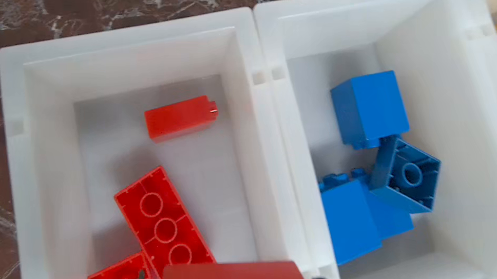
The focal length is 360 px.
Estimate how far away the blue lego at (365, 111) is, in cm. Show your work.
True size ≈ 4.2 cm
Edges: (337, 119), (402, 102)
Size in the image = sqrt((402 - 337)^2 + (119 - 102)^2) = 67 px
Depth = focal length * true size / size in the image = 360 * 4.2 / 67 = 22.6 cm
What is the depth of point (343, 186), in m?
0.214
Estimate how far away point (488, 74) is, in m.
0.191
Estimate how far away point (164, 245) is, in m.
0.206
